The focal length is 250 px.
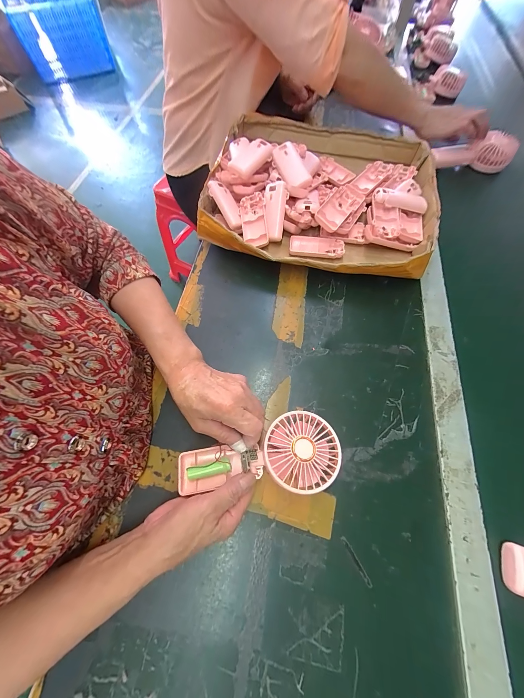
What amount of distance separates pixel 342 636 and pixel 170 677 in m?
0.169

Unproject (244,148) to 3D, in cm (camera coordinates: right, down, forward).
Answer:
(-3.5, -40.7, 51.5)

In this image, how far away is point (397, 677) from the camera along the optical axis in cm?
24.4

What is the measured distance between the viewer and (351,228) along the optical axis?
0.474 metres

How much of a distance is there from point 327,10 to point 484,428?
1.411 meters

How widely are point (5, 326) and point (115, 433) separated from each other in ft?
0.451

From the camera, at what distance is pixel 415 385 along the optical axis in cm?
36.5

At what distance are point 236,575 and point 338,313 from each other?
367 millimetres

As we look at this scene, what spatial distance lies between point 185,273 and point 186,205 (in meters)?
0.455

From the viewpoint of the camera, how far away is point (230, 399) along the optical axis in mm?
262

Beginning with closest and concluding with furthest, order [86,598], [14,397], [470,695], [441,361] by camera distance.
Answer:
1. [14,397]
2. [86,598]
3. [470,695]
4. [441,361]

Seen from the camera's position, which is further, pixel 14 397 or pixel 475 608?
pixel 475 608

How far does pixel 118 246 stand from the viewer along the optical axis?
12.32 inches

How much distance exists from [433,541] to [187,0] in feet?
3.225

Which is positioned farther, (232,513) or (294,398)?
(294,398)

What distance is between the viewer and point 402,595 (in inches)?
10.53

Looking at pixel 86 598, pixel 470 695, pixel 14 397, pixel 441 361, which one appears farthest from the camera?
pixel 441 361

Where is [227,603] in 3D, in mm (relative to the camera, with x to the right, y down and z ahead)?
(-36, 264, 264)

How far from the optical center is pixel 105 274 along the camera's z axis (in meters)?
0.306

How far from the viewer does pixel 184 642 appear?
251mm

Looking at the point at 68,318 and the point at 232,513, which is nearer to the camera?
the point at 68,318

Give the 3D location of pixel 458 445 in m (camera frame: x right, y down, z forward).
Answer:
(0.253, 0.125, 0.327)

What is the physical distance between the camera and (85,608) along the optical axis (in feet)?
0.674
